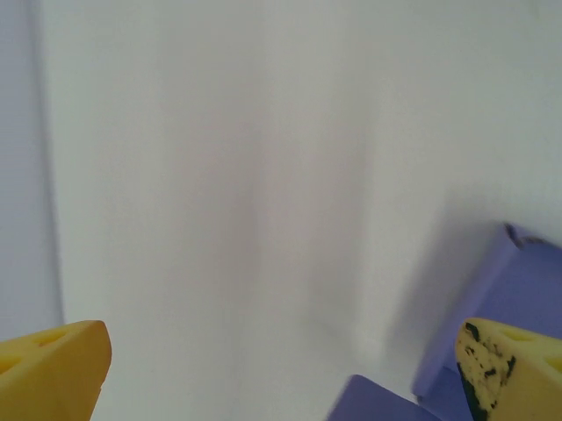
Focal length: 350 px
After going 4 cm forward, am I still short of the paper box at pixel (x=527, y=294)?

yes

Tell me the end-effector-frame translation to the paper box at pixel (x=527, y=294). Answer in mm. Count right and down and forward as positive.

+135, +53, +83

